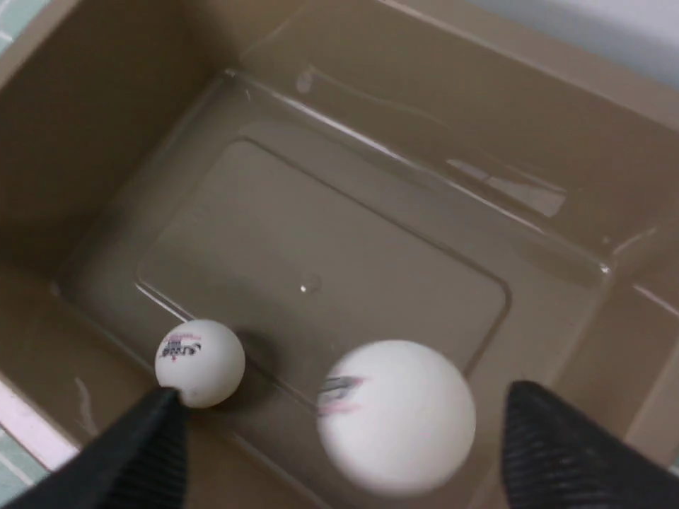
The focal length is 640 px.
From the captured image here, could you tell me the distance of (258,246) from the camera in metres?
0.333

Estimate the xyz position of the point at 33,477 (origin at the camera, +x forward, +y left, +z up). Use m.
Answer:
(0.323, 0.156, -0.114)

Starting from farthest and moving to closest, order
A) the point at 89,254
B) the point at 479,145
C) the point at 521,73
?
the point at 89,254 > the point at 479,145 > the point at 521,73

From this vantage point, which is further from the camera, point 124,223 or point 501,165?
point 124,223

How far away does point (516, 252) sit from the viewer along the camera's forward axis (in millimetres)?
304

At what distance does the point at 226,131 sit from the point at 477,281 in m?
0.165

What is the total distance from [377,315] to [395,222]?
49 mm

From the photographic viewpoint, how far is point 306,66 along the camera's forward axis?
0.320 m

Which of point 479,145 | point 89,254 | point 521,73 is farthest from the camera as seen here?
point 89,254

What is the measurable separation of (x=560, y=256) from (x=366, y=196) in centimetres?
9.8

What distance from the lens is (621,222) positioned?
27.3 cm

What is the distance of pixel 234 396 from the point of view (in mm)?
306

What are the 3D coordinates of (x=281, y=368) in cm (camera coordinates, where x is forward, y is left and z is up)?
(30.7, 2.8, -5.5)

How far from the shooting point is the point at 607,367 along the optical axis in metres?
0.241

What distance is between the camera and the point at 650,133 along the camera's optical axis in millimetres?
222

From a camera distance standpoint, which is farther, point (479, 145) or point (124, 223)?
point (124, 223)

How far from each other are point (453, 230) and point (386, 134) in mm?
60

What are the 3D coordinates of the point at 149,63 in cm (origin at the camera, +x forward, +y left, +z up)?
(32.5, 9.6, 9.7)

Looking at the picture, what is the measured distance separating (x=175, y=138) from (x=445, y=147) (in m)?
0.153

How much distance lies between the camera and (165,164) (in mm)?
359

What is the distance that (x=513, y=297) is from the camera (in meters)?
0.296

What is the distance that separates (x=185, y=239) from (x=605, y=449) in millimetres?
284
